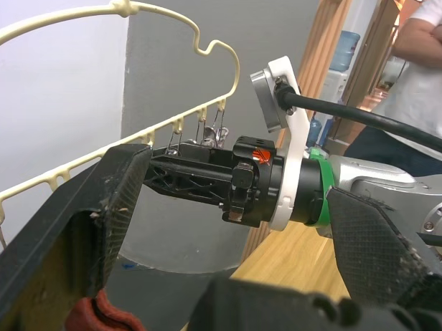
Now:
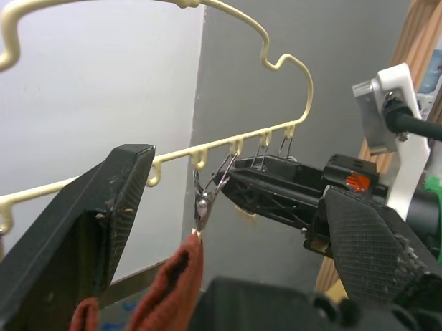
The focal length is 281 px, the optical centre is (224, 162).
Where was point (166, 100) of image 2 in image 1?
[94, 75]
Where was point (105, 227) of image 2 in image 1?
on the gripper
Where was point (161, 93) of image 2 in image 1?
[87, 67]
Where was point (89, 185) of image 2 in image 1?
on the gripper
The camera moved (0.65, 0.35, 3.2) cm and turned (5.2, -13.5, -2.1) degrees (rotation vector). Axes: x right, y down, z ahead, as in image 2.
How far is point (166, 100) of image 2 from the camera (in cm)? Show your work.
In image 1: (94, 75)
Lens distortion: small
With the camera's turn undone = (94, 75) rotated by (-5.2, 13.5, 2.1) degrees = (172, 104)
Disparity in x = 172 - 166 = 6 px, too small to triangulate
Depth ~ 86.6 cm
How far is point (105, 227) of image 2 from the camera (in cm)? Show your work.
In image 1: it moves with the camera, so can't triangulate
Depth ~ 6.2 cm
